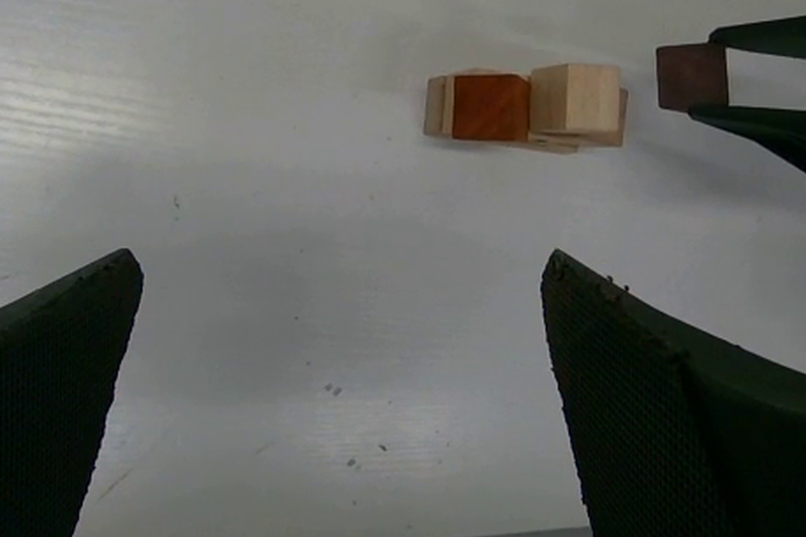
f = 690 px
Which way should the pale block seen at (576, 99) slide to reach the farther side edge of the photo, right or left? left
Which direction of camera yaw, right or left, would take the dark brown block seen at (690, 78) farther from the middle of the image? left
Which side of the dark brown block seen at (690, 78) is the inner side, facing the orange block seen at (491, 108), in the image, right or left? left
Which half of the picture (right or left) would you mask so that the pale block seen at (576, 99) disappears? right
